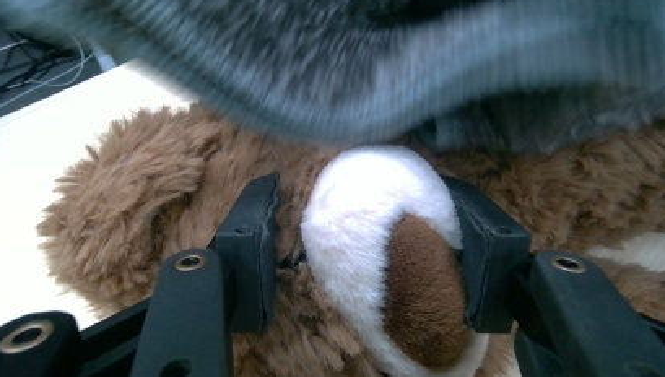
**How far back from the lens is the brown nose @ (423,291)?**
~7.5 centimetres

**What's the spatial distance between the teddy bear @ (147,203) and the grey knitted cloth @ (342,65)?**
~6.5 centimetres

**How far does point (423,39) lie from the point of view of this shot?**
~9.9 centimetres

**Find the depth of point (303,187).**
~9.4 centimetres

